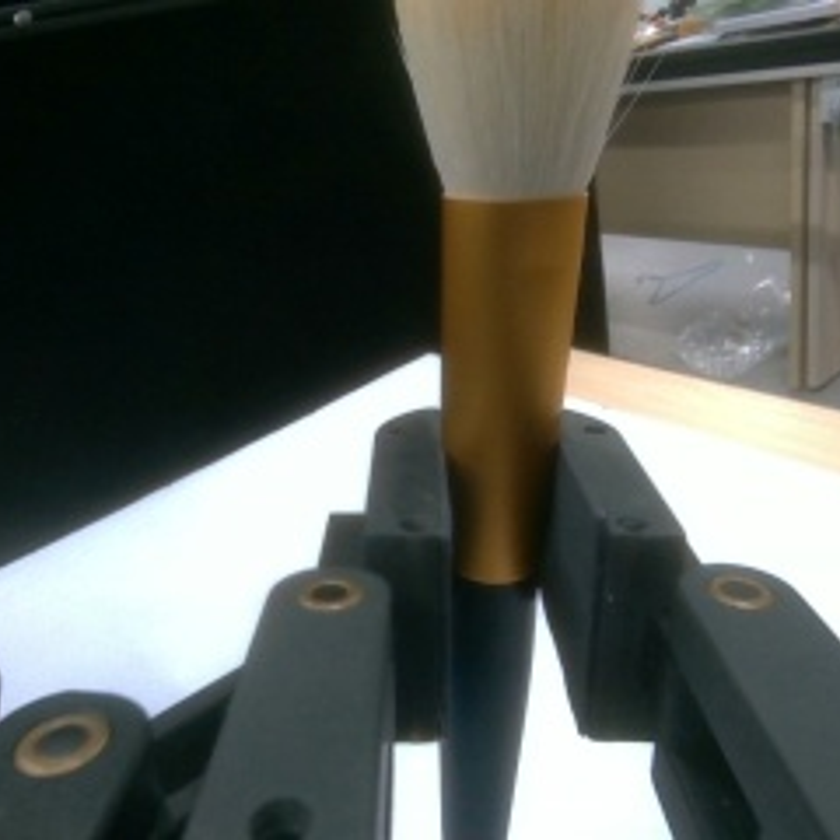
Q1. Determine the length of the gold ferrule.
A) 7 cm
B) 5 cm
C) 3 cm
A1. B

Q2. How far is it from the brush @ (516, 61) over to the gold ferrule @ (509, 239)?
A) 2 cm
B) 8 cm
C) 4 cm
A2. A

